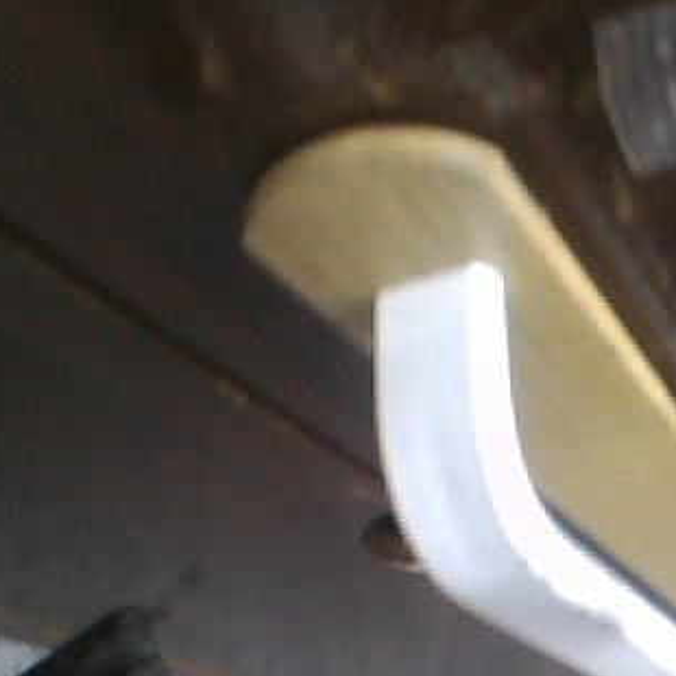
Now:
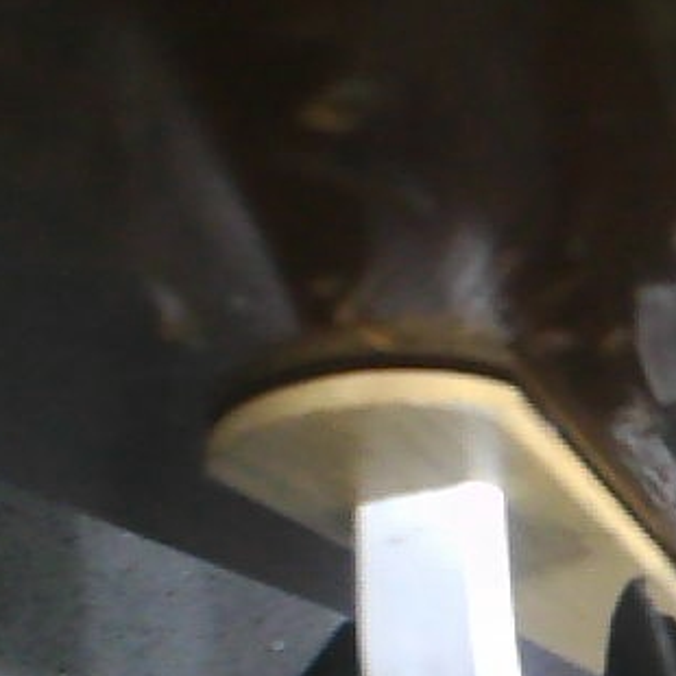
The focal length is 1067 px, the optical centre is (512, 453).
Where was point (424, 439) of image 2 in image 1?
moved
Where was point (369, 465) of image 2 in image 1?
moved
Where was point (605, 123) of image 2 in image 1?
out of view
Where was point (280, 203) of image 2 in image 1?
out of view
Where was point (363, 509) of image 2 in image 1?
moved
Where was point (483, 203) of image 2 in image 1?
out of view
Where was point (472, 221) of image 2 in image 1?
out of view
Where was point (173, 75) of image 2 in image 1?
out of view
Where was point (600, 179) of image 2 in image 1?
out of view
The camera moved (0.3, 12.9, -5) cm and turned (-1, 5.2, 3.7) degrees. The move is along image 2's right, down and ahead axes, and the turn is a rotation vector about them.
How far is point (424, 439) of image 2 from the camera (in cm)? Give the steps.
Same point in image 1: it moved, so can't triangulate
Depth by eye ≈ 9.0 cm
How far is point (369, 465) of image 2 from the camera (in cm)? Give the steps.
Same point in image 1: it moved, so can't triangulate
Depth by eye ≈ 9.3 cm
